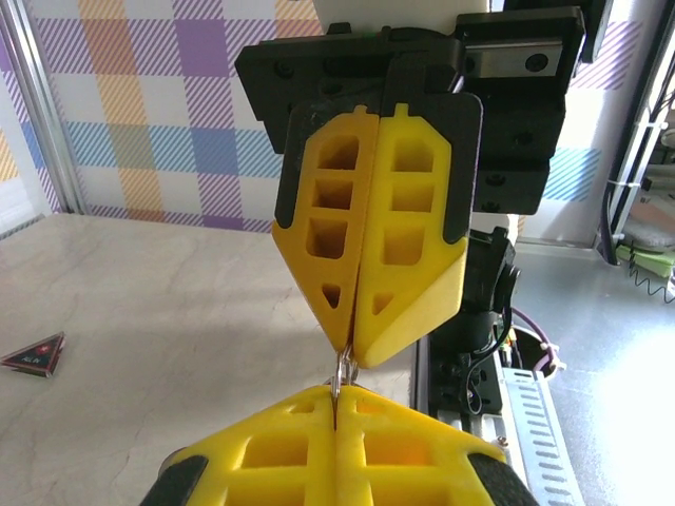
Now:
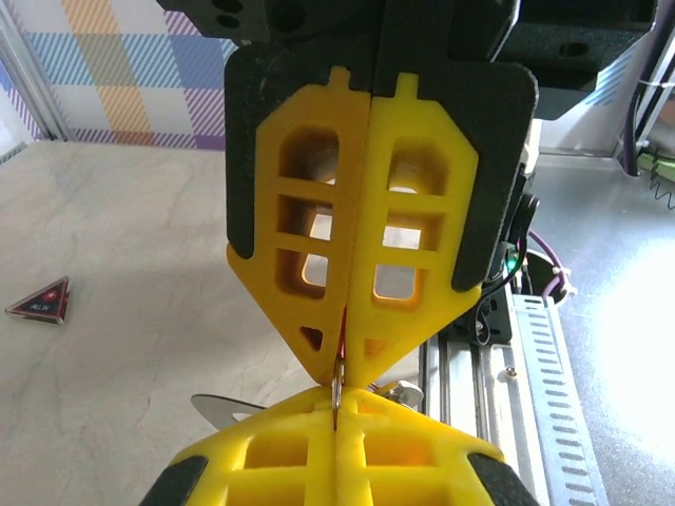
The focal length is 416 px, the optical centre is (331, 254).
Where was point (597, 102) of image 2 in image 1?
[573, 199]
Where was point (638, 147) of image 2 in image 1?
[615, 239]
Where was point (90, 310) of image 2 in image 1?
[80, 365]
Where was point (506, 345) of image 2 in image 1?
[497, 415]
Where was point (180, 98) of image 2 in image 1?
[193, 181]
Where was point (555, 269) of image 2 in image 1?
[543, 345]
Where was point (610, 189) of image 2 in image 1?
[592, 276]
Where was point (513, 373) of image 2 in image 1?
[504, 443]
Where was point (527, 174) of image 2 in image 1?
[507, 245]
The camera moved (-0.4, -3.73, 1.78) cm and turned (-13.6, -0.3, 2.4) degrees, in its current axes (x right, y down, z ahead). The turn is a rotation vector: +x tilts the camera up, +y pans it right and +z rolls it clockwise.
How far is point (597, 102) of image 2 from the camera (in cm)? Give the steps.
Same point in image 1: (573, 199)
Lens distortion: small
Corrected for the turn = (573, 199) rotated by (13.6, 0.3, -2.4) degrees = (587, 82)
Disparity in y = 82 − 102 = -20 px
Pixels from centre = 82 − 254 = -172 px
Depth = (focal length × move down − pixels from centre × move ahead) ÷ disparity = (416 × (-3.73) − (-172) × 1.78) ÷ (-20) = (-1551.68 − (-306.16)) ÷ (-20) = -1245.52 ÷ (-20) = 62.3 cm
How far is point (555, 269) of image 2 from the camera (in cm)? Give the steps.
Same point in image 1: (543, 345)
Lens distortion: small
Corrected for the turn = (543, 345) rotated by (13.6, 0.3, -2.4) degrees = (543, 236)
Disparity in y = 236 − 269 = -33 px
Pixels from centre = 236 − 254 = -18 px
Depth = (focal length × move down − pixels from centre × move ahead) ÷ disparity = (416 × (-3.73) − (-18) × 1.78) ÷ (-33) = (-1551.68 − (-32.04)) ÷ (-33) = -1519.64 ÷ (-33) = 46.0 cm
